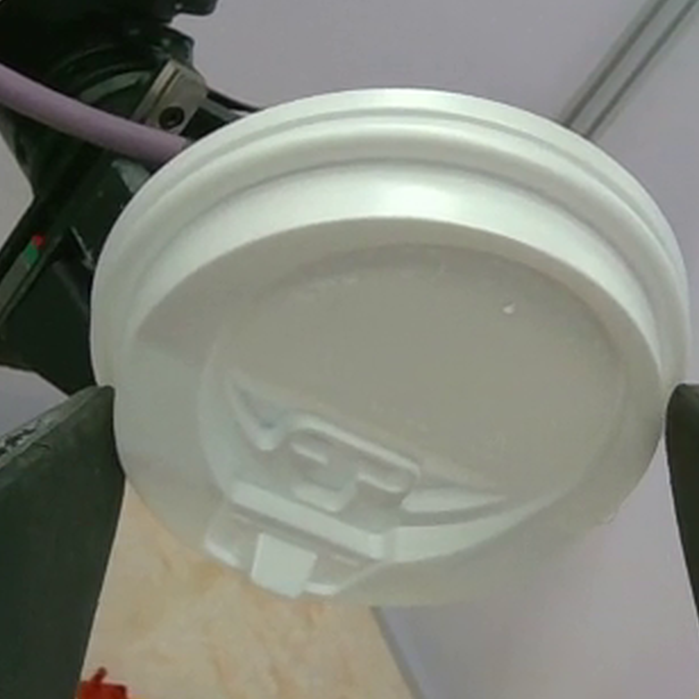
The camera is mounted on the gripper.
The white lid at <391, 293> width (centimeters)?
about 8.2 cm
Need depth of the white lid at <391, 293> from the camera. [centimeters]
about 12.6 cm
